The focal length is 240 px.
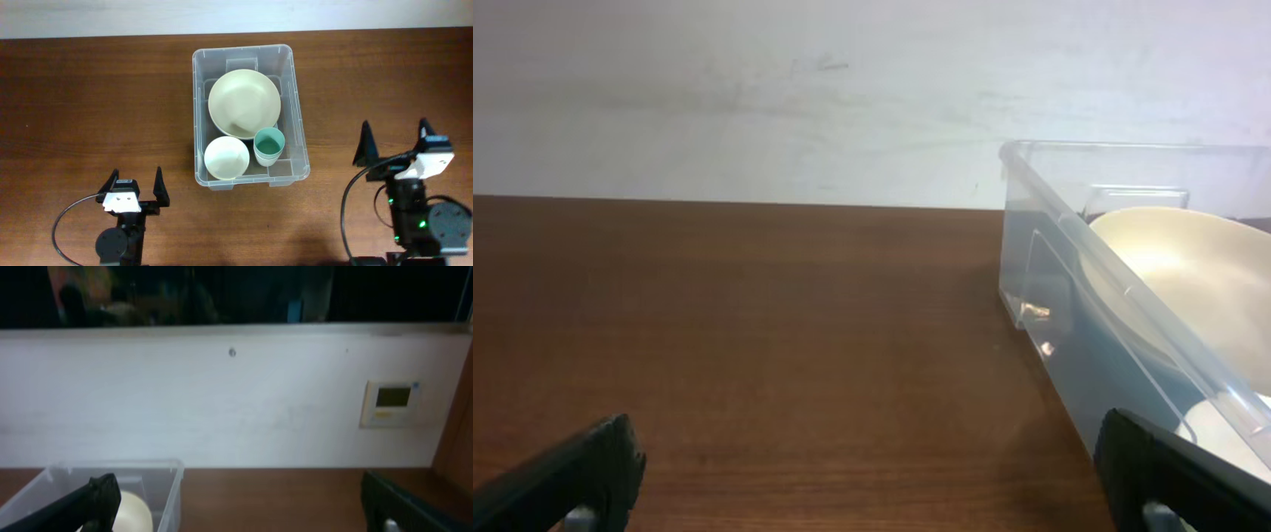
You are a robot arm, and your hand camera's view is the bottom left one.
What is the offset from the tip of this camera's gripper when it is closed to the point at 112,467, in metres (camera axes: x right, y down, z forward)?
(-0.252, 0.110, 0.399)

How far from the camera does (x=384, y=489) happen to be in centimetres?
7.7

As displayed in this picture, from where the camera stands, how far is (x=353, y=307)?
1.919 feet

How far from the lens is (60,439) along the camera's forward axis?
67.5 cm

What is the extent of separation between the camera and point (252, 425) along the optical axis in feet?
2.133

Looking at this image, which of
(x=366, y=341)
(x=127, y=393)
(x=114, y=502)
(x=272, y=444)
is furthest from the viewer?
(x=272, y=444)

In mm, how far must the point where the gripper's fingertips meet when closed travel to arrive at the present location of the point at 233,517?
486

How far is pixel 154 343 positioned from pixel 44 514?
558 millimetres

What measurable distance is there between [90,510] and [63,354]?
653 mm

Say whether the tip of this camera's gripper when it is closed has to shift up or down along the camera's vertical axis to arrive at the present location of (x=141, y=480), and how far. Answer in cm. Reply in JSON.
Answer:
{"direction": "down", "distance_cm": 14.1}

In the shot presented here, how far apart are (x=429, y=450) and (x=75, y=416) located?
38.82 inches

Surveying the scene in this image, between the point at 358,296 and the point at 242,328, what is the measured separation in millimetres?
289

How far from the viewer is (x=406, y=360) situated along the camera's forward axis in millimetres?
583

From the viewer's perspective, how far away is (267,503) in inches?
22.03

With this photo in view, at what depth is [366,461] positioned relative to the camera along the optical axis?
68.4 centimetres

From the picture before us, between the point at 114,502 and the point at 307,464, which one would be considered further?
the point at 307,464

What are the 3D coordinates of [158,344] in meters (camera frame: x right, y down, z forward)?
(-0.183, -0.131, 0.579)

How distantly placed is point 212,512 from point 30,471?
1.841ft

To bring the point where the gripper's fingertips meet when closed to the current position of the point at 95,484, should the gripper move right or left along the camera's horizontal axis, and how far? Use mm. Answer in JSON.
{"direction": "left", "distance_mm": 48}

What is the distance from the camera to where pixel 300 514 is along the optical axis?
53.0 cm

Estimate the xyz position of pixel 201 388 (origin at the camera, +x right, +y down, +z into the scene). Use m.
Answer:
(-0.084, -0.025, 0.616)

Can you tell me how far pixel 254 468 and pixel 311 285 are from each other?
500mm

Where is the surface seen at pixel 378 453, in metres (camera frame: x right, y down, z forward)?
(0.409, 0.157, 0.674)

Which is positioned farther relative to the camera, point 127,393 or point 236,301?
point 127,393

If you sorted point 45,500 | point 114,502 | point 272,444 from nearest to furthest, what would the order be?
point 114,502, point 45,500, point 272,444

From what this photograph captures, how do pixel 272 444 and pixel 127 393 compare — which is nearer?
pixel 127 393

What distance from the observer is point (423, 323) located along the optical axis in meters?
0.598
